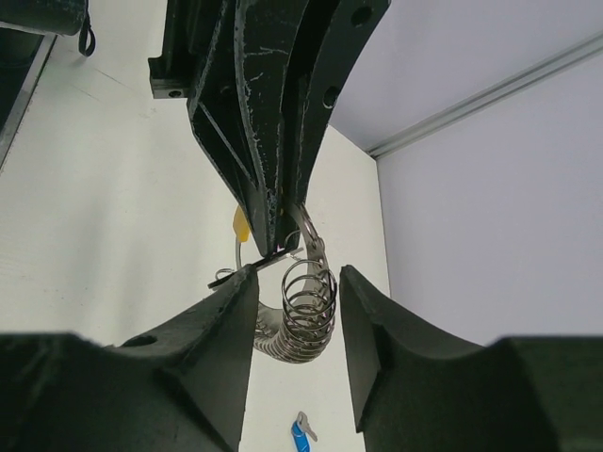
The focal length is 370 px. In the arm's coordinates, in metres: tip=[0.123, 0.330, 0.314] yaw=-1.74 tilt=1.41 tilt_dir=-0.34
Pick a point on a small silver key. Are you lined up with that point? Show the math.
Small silver key: pixel (302, 419)
Going straight down, the gripper lands at: (299, 271)
Gap right in the image ≈ 0.321 m
Gap up in the image ≈ -0.067 m
Image right, in the arm's axes = (cos(yaw), sin(yaw)) = (cos(-1.74), sin(-1.74)) = (-0.168, -0.986)
Image up, in the arm's axes = (-sin(yaw), cos(yaw)) = (0.986, -0.168)
Move = gap right × image right + gap up × image up = 0.321 × (-0.168, -0.986) + (-0.067) × (0.986, -0.168) = (-0.120, -0.305) m
New position = tip + move = (0.123, 0.330) + (-0.120, -0.305) = (0.003, 0.025) m
Distance to move = √((-0.120)² + (-0.305)²) = 0.328 m
Lined up (within 0.02 m)? 0.328 ≥ 0.02, so no
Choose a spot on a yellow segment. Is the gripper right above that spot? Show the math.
Yellow segment: pixel (239, 228)
Going straight down, the gripper lands at: (299, 271)
Gap right in the image ≈ 0.021 m, after correcting for the viewing angle (in raw pixels, the point is left of the landing spot)
Gap up in the image ≈ 0.051 m
Image right, in the arm's axes = (cos(yaw), sin(yaw)) = (cos(-1.74), sin(-1.74)) = (-0.168, -0.986)
Image up, in the arm's axes = (-sin(yaw), cos(yaw)) = (0.986, -0.168)
Move = gap right × image right + gap up × image up = 0.021 × (-0.168, -0.986) + 0.051 × (0.986, -0.168) = (0.047, -0.029) m
New position = tip + move = (0.123, 0.330) + (0.047, -0.029) = (0.170, 0.301) m
Distance to move = √(0.047² + (-0.029)²) = 0.055 m
Lined up (within 0.02 m)? 0.055 ≥ 0.02, so no
